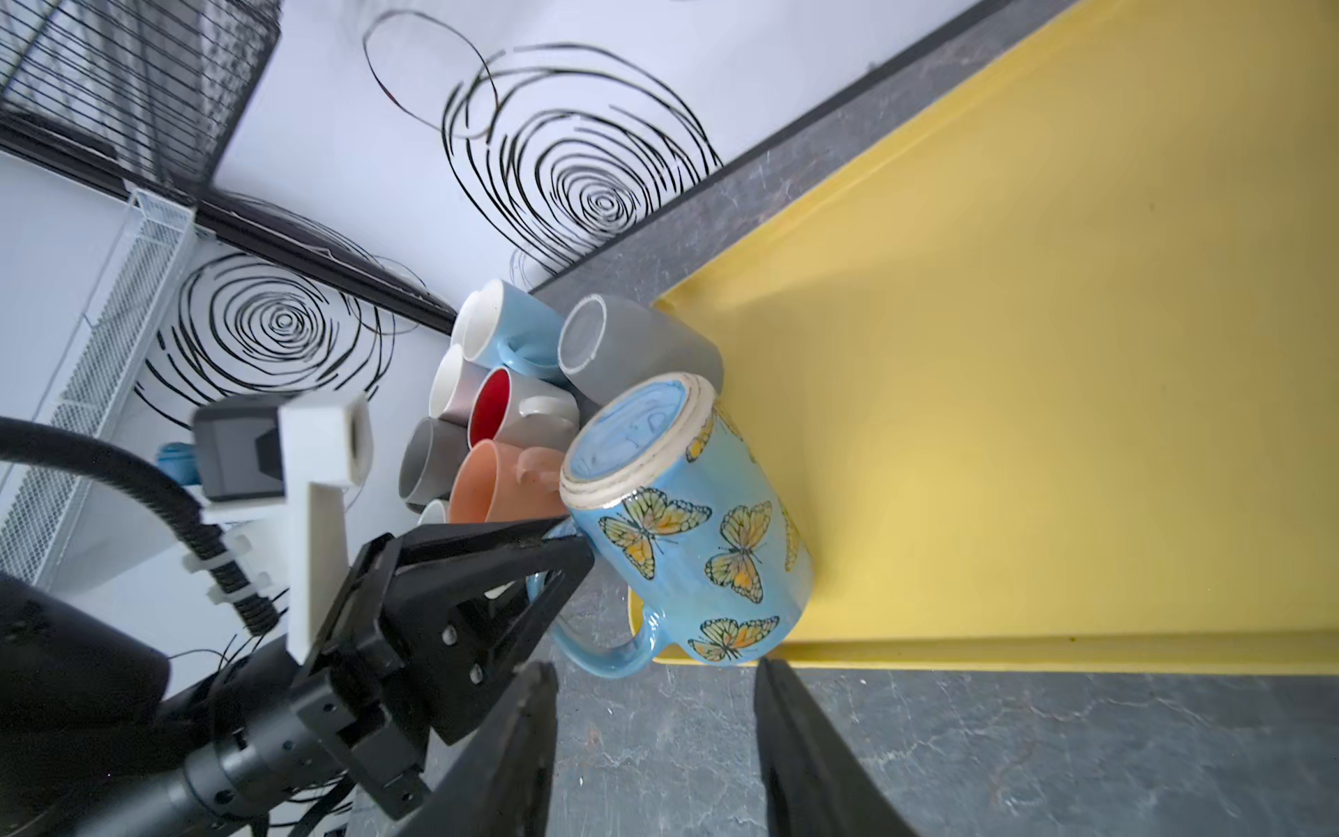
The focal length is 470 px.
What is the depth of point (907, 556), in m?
0.22
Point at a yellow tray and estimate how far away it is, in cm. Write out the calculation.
Pixel: (1025, 333)
Edges: (999, 61), (999, 668)
Apparent size = 668 - 61 = 607 px
Physical size ≈ 27.9 cm
Distance = focal length · physical size / apparent size = 470 · 27.9 / 607 = 21.6 cm
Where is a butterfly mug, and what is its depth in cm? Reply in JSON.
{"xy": [676, 507], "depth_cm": 18.5}
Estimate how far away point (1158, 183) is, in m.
0.19
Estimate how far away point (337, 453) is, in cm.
16.6
